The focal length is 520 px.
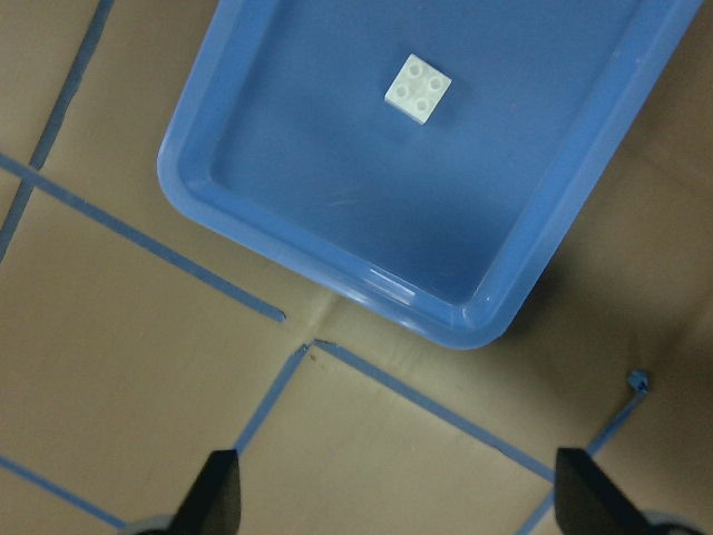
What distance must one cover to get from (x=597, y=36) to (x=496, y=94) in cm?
7.5

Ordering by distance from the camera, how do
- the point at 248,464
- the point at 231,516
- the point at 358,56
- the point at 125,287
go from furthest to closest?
the point at 248,464
the point at 125,287
the point at 358,56
the point at 231,516

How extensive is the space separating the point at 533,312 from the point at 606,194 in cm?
10.0

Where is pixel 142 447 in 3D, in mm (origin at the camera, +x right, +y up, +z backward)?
(-183, -150, -434)

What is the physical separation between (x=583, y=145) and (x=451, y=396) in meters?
0.209

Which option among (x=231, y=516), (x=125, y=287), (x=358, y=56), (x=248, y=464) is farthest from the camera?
(x=248, y=464)

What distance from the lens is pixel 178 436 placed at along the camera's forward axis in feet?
1.411

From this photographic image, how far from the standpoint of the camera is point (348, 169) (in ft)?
1.227

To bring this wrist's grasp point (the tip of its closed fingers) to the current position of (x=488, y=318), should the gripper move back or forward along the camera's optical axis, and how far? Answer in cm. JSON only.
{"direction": "forward", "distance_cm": 20.5}

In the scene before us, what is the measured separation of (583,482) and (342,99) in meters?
0.301

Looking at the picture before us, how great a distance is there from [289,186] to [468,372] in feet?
0.650

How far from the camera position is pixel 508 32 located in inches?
13.71

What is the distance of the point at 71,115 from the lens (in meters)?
0.379

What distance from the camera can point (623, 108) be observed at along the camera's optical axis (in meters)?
0.336

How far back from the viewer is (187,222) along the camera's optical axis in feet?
1.284

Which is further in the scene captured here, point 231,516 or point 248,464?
point 248,464

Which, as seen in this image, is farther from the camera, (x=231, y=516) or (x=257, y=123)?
(x=257, y=123)

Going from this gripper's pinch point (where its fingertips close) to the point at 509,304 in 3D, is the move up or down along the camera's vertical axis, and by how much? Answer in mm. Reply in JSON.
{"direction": "up", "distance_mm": 33}

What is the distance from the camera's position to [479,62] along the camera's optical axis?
0.354 metres

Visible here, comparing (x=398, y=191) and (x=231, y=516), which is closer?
(x=231, y=516)

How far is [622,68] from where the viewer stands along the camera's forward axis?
1.136 feet

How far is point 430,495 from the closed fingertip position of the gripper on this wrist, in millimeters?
301

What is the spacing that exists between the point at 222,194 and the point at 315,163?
0.235ft

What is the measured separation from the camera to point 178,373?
1.372ft

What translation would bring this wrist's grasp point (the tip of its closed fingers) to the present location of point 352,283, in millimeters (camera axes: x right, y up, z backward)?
(-17, 48, -200)

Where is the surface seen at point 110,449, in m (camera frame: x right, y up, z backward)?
(-0.210, -0.152, -0.436)

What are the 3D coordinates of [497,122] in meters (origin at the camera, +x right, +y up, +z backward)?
(0.096, 0.103, -0.361)
